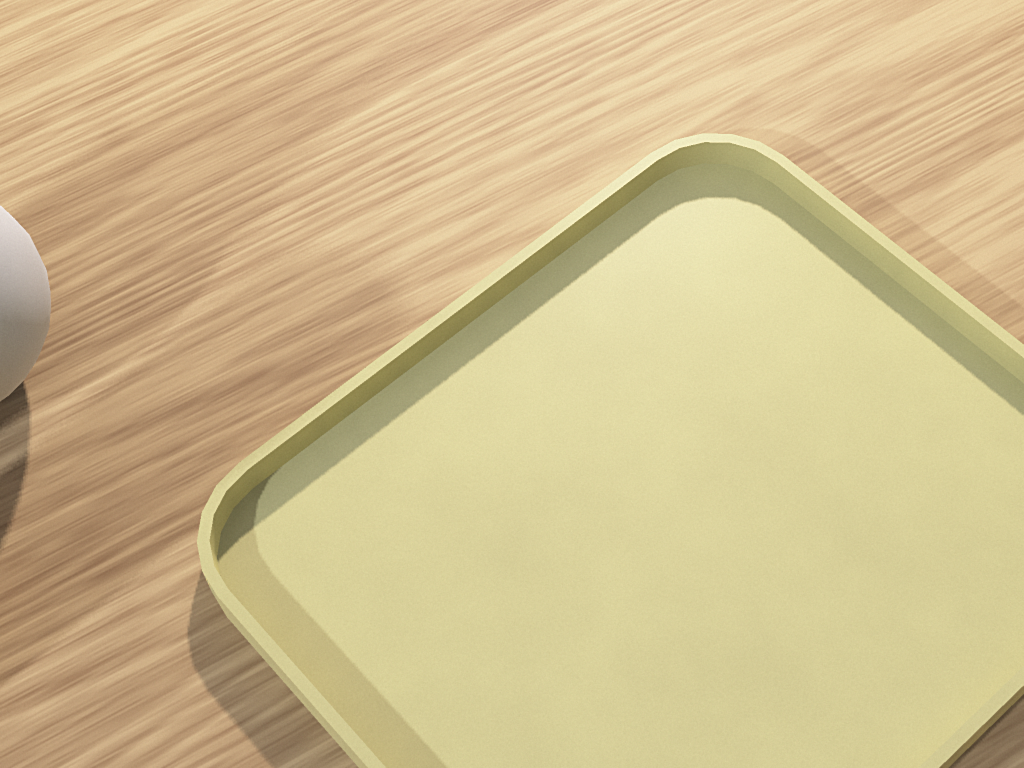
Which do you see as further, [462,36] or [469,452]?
[462,36]

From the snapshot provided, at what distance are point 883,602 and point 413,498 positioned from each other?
13.3cm

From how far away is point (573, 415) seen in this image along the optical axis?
0.507 m

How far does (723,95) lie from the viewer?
0.570m

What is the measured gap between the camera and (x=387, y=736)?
460mm

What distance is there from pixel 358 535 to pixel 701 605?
3.83 inches

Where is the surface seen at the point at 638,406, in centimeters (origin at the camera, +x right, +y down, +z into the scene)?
(3.7, 0.7, 50.8)

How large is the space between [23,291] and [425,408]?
0.118 meters

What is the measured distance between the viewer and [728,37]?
58.3 centimetres

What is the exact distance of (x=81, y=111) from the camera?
0.579m

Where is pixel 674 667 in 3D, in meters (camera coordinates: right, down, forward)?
(0.043, 0.075, 0.466)

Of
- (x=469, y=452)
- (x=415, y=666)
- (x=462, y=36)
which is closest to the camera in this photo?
(x=415, y=666)

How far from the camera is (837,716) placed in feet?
1.499

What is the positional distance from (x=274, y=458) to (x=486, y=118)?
14.3 cm

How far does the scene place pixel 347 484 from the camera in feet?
1.637

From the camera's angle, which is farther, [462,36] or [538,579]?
[462,36]

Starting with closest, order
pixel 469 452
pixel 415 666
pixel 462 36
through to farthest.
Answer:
pixel 415 666 < pixel 469 452 < pixel 462 36

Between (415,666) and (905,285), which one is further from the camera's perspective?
(905,285)

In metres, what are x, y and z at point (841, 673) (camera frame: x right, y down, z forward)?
(0.087, 0.077, 0.463)

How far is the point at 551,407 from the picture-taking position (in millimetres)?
509

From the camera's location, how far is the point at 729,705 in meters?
0.460

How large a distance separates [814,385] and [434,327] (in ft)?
0.367

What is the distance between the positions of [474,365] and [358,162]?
0.290 feet
